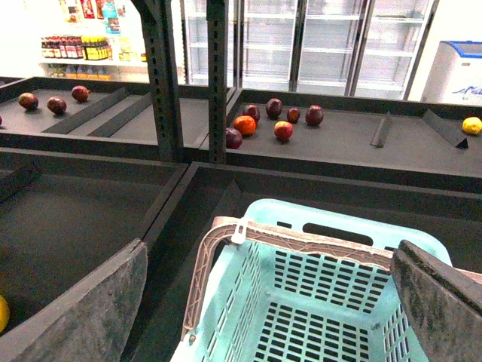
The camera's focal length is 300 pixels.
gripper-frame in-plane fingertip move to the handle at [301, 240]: Right by 44 millimetres, down by 101 millimetres
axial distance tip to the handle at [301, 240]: 123 millimetres
